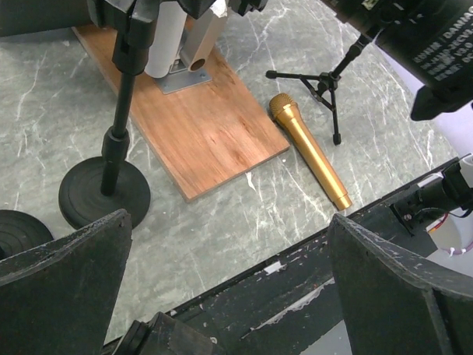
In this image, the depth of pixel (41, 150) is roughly 0.44 meters.
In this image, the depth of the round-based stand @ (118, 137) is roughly 0.32 meters.
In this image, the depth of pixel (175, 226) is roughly 0.46 meters.
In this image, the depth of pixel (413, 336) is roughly 0.07 meters.
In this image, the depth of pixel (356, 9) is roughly 0.15 meters.
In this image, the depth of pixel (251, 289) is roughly 0.45 meters.
